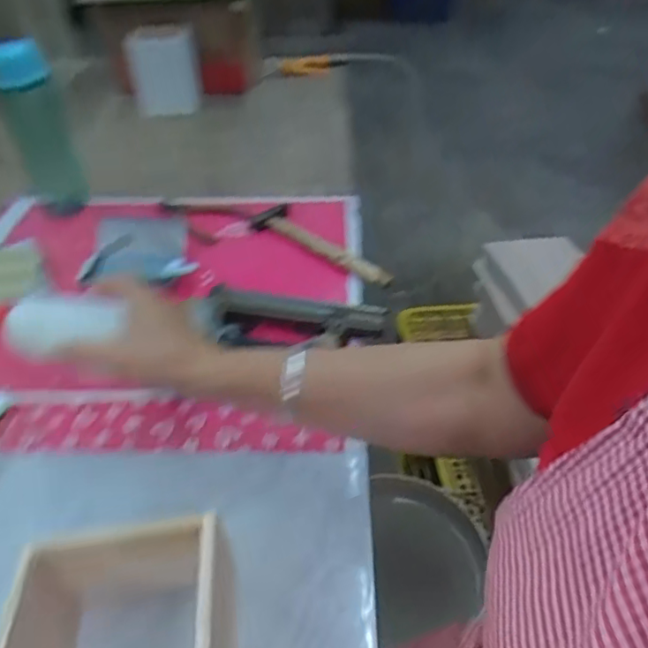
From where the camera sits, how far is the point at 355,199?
2.871 feet

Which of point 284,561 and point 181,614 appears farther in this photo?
point 284,561

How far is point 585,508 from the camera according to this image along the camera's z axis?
228 mm

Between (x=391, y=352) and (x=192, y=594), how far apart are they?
22.6 centimetres

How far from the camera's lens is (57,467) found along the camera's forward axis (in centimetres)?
50.8

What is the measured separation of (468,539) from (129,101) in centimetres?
101.6

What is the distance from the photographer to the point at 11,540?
458 mm

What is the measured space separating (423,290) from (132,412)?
3.725ft

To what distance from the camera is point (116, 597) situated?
0.388 m

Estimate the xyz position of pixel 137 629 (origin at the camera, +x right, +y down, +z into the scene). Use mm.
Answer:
(-129, 211, 390)

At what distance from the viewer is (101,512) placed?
47.9cm

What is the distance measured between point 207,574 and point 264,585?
0.097m

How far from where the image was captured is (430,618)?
878mm

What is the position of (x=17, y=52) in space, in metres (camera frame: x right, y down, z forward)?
(-0.367, -0.324, 0.675)

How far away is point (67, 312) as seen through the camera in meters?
0.466

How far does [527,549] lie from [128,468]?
0.379 metres

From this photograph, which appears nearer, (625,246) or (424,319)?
(625,246)

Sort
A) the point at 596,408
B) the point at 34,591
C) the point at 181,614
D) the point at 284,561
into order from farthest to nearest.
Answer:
the point at 284,561, the point at 181,614, the point at 34,591, the point at 596,408

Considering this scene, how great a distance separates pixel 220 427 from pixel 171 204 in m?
0.507

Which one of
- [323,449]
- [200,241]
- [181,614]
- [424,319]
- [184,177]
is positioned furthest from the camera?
[424,319]

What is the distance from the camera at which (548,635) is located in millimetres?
215

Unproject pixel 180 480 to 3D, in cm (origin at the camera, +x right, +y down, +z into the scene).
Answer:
(-12.9, 14.0, 50.6)

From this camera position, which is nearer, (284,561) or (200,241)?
(284,561)
